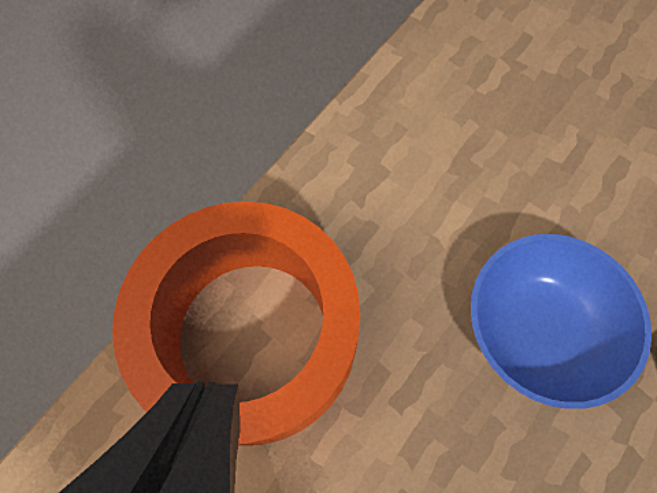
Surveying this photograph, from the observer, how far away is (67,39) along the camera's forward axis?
4.729 feet

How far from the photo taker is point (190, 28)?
4.756 feet

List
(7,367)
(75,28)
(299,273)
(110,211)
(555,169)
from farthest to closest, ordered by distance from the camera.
1. (75,28)
2. (110,211)
3. (7,367)
4. (555,169)
5. (299,273)

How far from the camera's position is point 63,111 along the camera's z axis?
1.36m

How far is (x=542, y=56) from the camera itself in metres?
0.34

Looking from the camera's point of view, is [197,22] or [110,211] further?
[197,22]

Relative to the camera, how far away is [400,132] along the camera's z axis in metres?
0.32

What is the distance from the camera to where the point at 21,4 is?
4.877 feet

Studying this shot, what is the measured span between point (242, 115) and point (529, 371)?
119.3cm

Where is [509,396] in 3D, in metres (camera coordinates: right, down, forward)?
(0.091, 0.075, 0.267)

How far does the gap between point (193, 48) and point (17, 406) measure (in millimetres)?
956

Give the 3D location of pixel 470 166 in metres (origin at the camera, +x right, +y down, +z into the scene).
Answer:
(0.083, -0.047, 0.313)

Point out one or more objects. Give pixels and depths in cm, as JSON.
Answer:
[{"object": "bowl", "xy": [561, 321], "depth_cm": 27.6}]

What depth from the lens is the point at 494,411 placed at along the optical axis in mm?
264

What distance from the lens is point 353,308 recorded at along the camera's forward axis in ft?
0.77

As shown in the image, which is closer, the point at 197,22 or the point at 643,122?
the point at 643,122

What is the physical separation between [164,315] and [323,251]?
0.08 metres

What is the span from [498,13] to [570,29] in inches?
1.85
